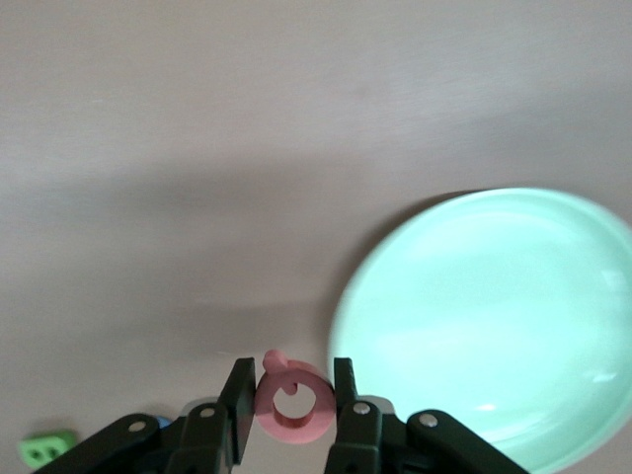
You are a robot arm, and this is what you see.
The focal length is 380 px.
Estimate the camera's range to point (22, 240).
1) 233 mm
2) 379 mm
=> 1
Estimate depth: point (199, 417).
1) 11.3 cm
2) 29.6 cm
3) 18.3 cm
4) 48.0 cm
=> 1
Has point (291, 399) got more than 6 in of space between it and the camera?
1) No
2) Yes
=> 2
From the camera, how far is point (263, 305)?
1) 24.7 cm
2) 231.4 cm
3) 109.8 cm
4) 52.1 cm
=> 1
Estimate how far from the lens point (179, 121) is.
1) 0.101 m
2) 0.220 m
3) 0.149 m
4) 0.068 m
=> 2
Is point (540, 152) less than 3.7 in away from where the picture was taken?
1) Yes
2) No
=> 2
